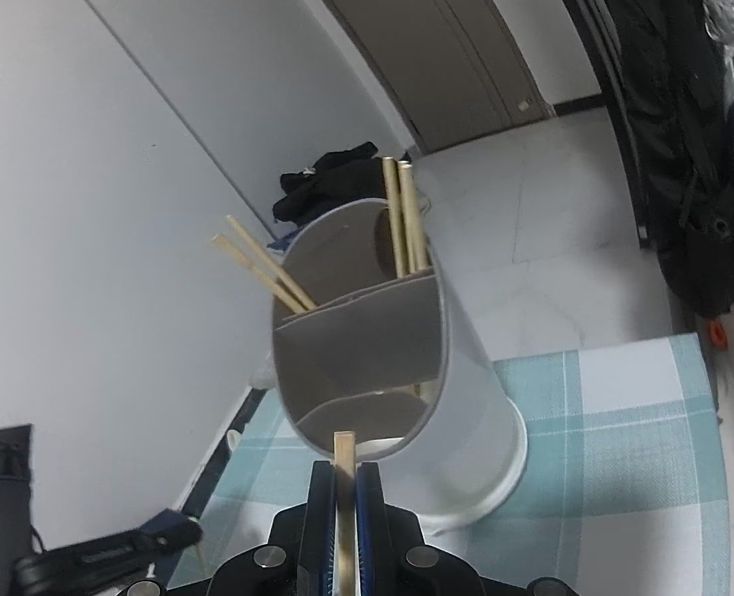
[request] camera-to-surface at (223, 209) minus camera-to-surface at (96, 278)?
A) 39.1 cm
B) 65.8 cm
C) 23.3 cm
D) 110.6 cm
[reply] A
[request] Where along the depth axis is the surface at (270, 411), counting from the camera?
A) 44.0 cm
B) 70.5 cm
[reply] A
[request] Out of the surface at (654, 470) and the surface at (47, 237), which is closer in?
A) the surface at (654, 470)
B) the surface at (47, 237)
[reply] A
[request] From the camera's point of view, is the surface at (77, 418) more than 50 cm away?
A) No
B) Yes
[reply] B
